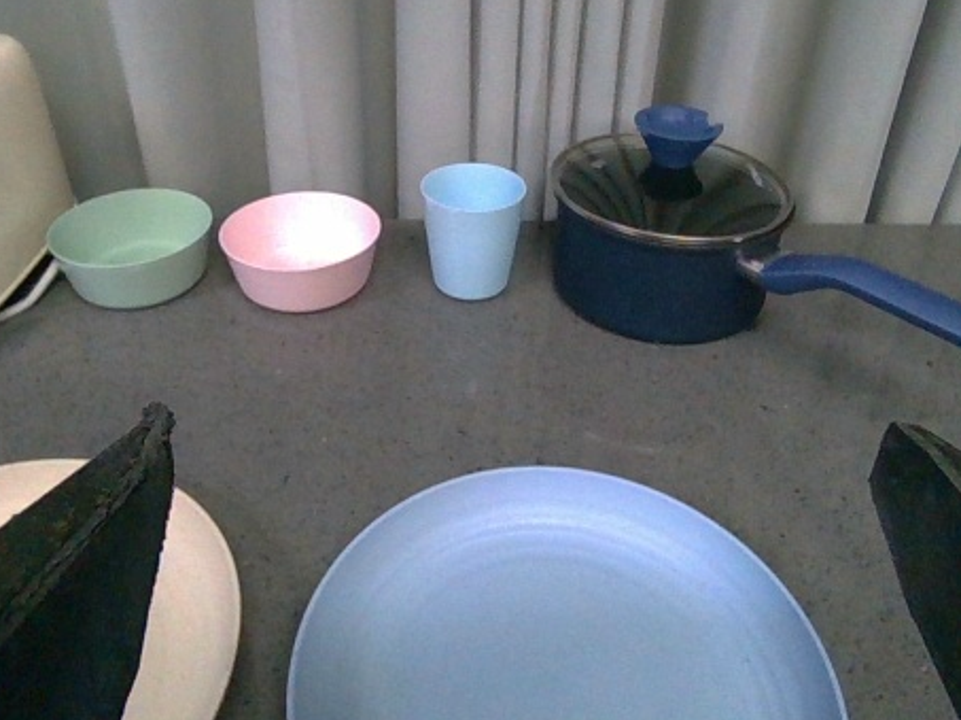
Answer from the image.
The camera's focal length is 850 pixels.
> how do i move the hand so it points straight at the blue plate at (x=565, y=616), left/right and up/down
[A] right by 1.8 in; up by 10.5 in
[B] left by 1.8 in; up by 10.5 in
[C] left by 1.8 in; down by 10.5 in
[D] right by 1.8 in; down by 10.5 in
[D] right by 1.8 in; down by 10.5 in
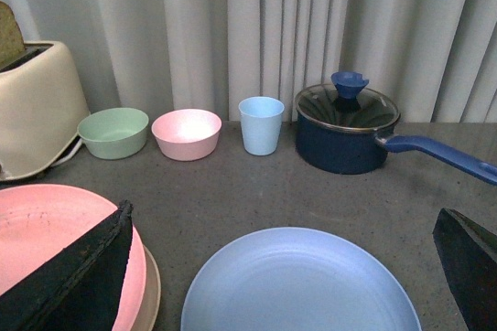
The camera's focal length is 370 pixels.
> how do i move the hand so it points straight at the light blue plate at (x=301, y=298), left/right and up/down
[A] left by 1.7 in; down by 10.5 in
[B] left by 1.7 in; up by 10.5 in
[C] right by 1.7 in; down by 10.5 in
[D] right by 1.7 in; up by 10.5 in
[C] right by 1.7 in; down by 10.5 in
